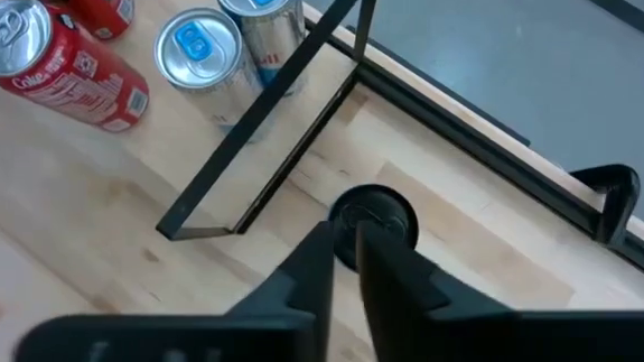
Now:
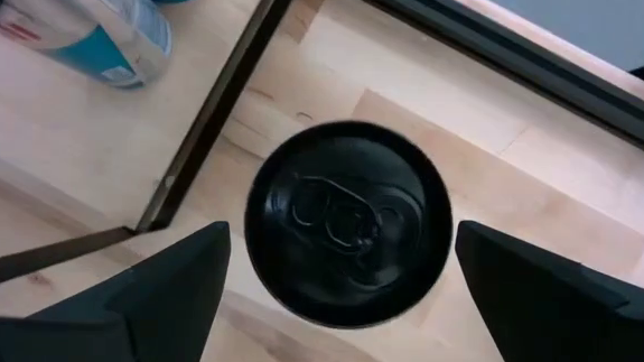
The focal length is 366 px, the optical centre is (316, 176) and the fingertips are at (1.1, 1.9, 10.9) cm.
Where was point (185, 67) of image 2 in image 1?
[280, 135]
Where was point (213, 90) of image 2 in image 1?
[293, 150]
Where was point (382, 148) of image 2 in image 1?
[394, 198]
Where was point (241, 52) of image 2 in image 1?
[312, 129]
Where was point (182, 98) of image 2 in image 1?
[276, 153]
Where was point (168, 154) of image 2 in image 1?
[261, 186]
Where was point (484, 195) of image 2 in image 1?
[459, 242]
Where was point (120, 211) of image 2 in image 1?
[223, 217]
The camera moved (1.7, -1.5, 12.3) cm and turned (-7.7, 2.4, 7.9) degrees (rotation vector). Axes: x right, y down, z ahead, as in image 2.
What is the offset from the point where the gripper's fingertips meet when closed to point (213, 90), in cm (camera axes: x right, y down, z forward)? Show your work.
Same point in image 1: (293, 150)
Lens distortion: small
Without the rotation = (293, 150) rotated by (7.7, -2.4, -7.9) degrees = (270, 104)
Parallax in x = 270 - 213 = 57 px
Pixels from centre = 270 - 316 = -46 px
Depth = (focal length · move right - pixels from centre · move ahead) / parallax = (366 · 1.7 - (-46) · 12.3) / 57 = (622.2 - (-565.8)) / 57 = 1188 / 57 = 20.8 cm
Right of the camera = (x - centre x) · depth / focal length = (213 - 316) · 20.8 / 366 = -5.9 cm
Down from the camera = (y - centre y) · depth / focal length = (90 - 176) · 20.8 / 366 = -4.9 cm
From the fingertips = (right, down, depth) - fingertips = (-5.9, -4.9, 20.8) - (1.1, 1.9, 10.9) = (-7.0, -6.8, 9.9) cm
If I closed now, would that point be between the fingertips? no
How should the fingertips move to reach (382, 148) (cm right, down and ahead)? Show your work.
Same point in image 1: (394, 198)
Lens distortion: small, but the point shifts too little to triangulate reliably
Depth ≈ 9.8 cm
Right of the camera = (x - centre x) · depth / focal length = (382 - 316) · 9.8 / 366 = 1.8 cm
Down from the camera = (y - centre y) · depth / focal length = (148 - 176) · 9.8 / 366 = -0.7 cm
From the fingertips = (right, down, depth) - fingertips = (1.8, -0.7, 9.8) - (1.1, 1.9, 10.9) = (0.7, -2.6, -1.1) cm
If I closed now, would that point be between the fingertips? no
